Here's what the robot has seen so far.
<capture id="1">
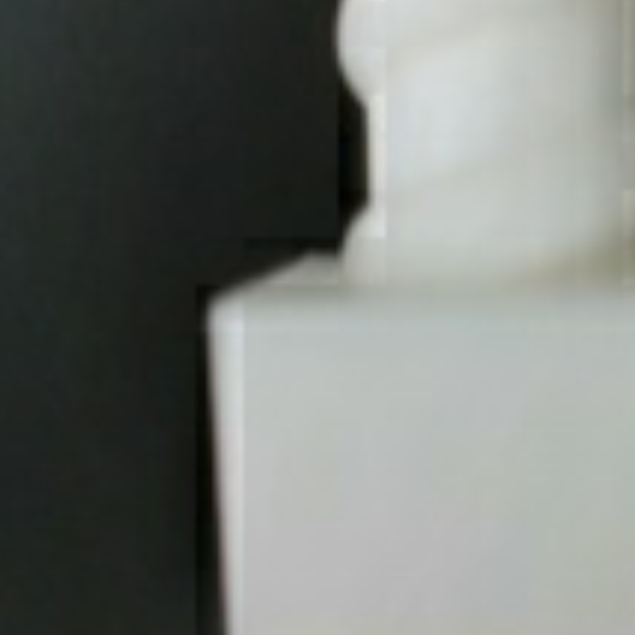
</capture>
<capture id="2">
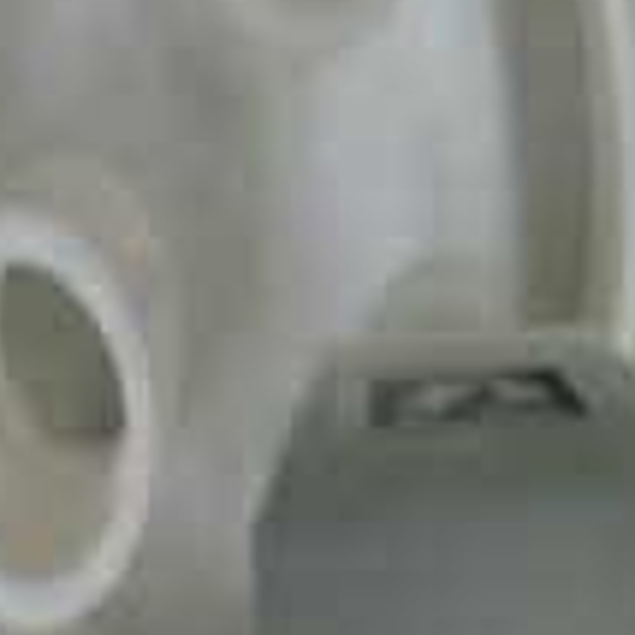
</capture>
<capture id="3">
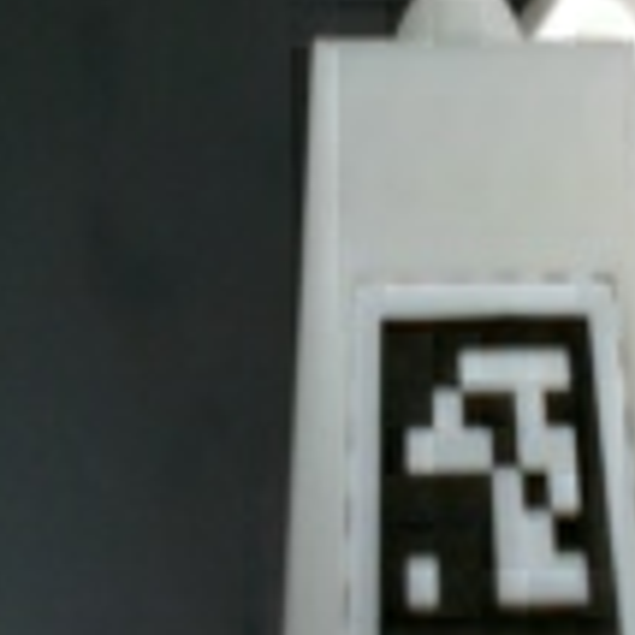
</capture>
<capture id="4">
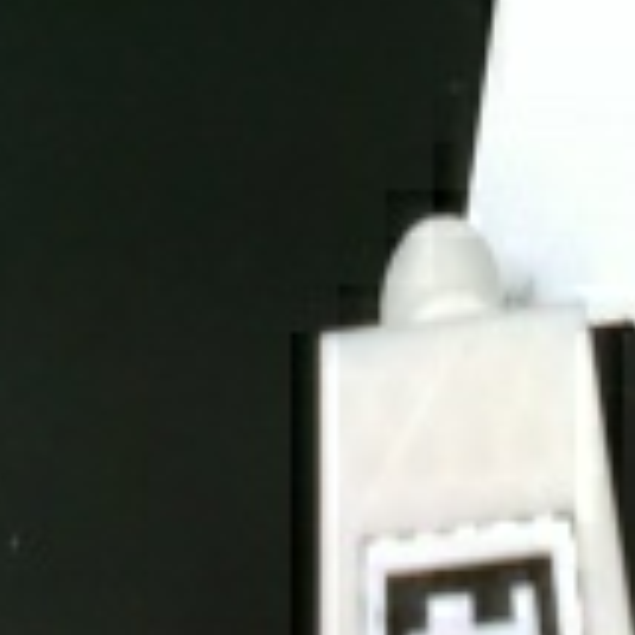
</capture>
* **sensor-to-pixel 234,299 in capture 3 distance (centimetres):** 23.7
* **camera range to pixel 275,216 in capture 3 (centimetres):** 23.7
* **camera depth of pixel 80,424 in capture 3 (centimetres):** 23.8
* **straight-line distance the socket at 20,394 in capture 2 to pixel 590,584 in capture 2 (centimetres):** 10.7
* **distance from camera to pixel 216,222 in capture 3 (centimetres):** 23.6
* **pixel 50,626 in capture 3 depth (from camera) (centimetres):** 24.0
